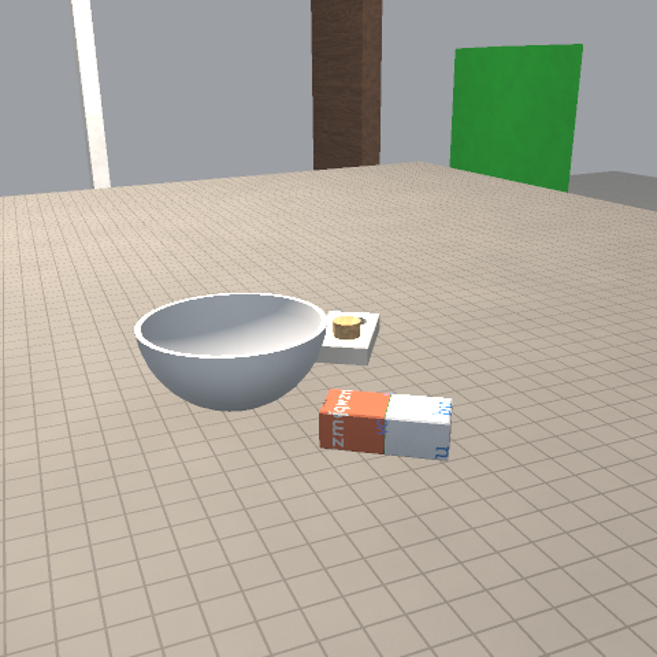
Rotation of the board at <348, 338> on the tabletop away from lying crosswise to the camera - 80 degrees
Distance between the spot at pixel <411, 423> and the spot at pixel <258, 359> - 2.9 inches
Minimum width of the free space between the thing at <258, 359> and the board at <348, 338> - 0.7 inches
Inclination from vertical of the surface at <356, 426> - 0 degrees
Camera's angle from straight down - 70 degrees
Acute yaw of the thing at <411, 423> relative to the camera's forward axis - 79 degrees
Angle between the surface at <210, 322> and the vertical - 21 degrees
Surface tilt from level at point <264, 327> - 63 degrees
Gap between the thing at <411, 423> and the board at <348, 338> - 2.9 inches
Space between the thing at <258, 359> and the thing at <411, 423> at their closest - 0.7 inches
